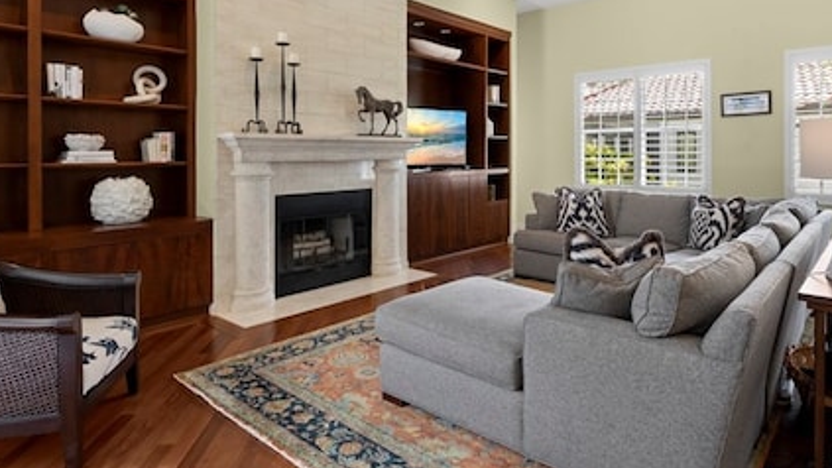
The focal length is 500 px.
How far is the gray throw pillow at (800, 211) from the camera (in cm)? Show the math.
Endpoints: (770, 208), (820, 211)
True size ≈ 36.3 cm
Size in the image = √((820 - 770)² + (211 - 208)²) = 50 px
Distance from the camera = focal length · true size / size in the image = 500 · 36.3 / 50 = 363.0 cm
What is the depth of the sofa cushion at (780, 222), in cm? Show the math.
Endpoints: (766, 210), (796, 236)
True size ≈ 22.0 cm
Size in the image = √((796 - 766)² + (236 - 210)²) = 40 px
Distance from the camera = focal length · true size / size in the image = 500 · 22.0 / 40 = 275.0 cm
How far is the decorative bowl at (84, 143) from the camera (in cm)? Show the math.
Endpoints: (63, 141), (106, 142)
True size ≈ 28.4 cm
Size in the image = √((106 - 63)² + (142 - 141)²) = 43 px
Distance from the camera = focal length · true size / size in the image = 500 · 28.4 / 43 = 330.2 cm
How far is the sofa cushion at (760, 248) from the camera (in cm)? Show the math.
Endpoints: (748, 229), (772, 261)
True size ≈ 18.3 cm
Size in the image = √((772 - 748)² + (261 - 229)²) = 40 px
Distance from the camera = focal length · true size / size in the image = 500 · 18.3 / 40 = 228.8 cm
